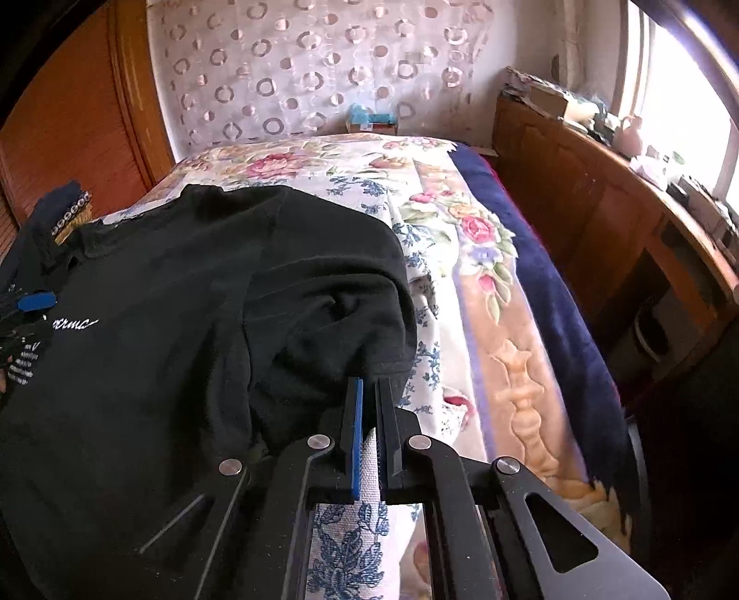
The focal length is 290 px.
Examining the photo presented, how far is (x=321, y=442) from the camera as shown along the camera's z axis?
76mm

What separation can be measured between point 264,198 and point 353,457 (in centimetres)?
23.5

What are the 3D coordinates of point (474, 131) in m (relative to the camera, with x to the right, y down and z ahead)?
(0.736, -1.270, 1.581)

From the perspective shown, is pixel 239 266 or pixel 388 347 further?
pixel 239 266

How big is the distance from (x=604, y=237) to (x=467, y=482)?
120.6 centimetres

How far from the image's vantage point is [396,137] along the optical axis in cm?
114.8

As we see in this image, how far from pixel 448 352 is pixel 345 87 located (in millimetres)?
1835

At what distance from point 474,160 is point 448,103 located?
2.804 feet

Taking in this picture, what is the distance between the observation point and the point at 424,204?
2.468 ft

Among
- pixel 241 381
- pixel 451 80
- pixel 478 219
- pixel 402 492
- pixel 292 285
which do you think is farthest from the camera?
pixel 451 80

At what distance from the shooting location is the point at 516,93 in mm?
1183

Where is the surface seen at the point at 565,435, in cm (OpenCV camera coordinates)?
(30.0, 18.2, 33.1)

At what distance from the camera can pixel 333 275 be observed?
184mm

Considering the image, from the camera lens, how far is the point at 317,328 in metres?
0.163

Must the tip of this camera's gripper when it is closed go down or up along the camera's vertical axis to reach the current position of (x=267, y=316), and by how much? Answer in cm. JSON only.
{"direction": "up", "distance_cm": 3.6}

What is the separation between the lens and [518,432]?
345 mm

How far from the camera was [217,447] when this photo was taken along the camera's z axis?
4.56 inches

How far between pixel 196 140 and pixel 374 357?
2320 millimetres

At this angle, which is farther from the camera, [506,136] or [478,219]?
[506,136]

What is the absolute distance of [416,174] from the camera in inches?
34.95

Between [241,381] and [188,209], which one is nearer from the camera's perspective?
[241,381]

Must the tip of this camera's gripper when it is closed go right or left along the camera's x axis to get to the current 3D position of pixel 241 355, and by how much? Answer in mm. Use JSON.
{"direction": "left", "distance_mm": 70}

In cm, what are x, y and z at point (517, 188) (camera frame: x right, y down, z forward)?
(88.4, -75.6, 140.8)

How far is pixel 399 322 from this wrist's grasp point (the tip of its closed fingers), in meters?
0.053

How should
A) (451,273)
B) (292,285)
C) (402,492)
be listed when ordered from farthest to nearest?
(451,273) → (292,285) → (402,492)

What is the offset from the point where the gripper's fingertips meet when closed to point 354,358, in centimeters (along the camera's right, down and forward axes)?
(-0.8, -1.4, 2.1)

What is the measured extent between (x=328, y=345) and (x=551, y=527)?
0.432 feet
